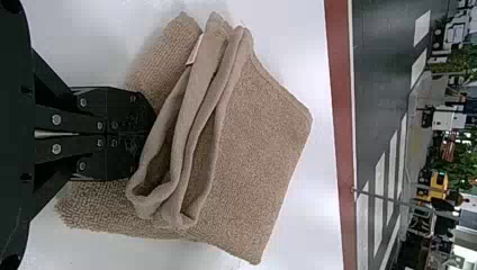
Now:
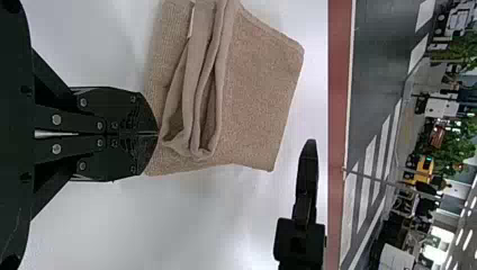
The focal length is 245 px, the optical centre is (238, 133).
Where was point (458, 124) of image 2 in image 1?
[468, 135]
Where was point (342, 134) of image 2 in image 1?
[349, 153]
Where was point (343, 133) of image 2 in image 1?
[350, 152]
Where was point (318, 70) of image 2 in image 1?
[321, 91]
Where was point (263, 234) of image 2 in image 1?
out of view
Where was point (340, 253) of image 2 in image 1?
out of view
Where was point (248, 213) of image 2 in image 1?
out of view
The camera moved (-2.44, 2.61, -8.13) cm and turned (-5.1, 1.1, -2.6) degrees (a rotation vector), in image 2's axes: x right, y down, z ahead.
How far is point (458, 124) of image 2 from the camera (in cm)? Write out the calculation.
Match in image 1: (468, 135)
Lens distortion: small
With the camera's turn undone = (468, 135) rotated by (5.1, -1.1, 2.6) degrees = (460, 123)
Disparity in x = 460 - 458 = 2 px, too small to triangulate
Estimated depth ≈ 904.3 cm
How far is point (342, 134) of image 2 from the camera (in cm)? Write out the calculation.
Match in image 1: (349, 153)
Lens distortion: small
With the camera's turn undone = (349, 153) rotated by (5.1, -1.1, 2.6) degrees = (342, 136)
Disparity in y = 136 - 134 = 2 px, too small to triangulate
Estimated depth ≈ 320.1 cm
